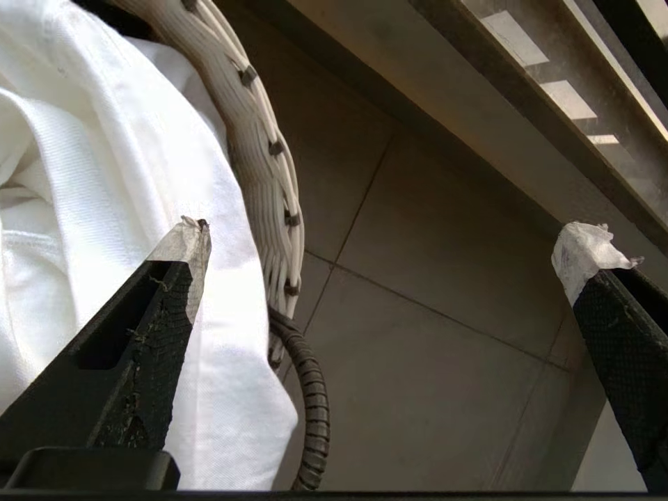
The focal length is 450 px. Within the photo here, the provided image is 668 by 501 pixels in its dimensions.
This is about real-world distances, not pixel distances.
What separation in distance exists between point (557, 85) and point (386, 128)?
252mm

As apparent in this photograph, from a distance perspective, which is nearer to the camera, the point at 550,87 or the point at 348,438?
the point at 550,87

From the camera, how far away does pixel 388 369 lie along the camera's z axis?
0.706 meters

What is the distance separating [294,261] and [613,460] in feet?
3.294

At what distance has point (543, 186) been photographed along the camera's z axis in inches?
25.74

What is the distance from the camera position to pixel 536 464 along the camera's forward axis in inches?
39.30

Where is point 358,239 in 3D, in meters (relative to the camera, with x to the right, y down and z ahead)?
(0.035, -0.015, 0.643)

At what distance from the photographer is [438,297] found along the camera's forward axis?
0.725 metres

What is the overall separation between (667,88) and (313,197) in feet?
1.349

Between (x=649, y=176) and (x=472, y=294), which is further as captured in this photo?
(x=472, y=294)

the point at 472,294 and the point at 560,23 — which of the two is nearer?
the point at 560,23

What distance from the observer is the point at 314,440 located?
204 mm

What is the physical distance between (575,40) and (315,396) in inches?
15.63

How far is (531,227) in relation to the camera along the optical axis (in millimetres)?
799

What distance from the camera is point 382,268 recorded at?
0.664m

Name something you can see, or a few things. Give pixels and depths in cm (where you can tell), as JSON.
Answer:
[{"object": "garment", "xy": [40, 209]}, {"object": "laundry basket", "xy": [264, 160], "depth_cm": 23.5}]

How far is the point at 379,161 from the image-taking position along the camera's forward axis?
635 millimetres

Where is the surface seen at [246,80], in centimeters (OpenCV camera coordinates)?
(-4.2, -8.2, 21.7)
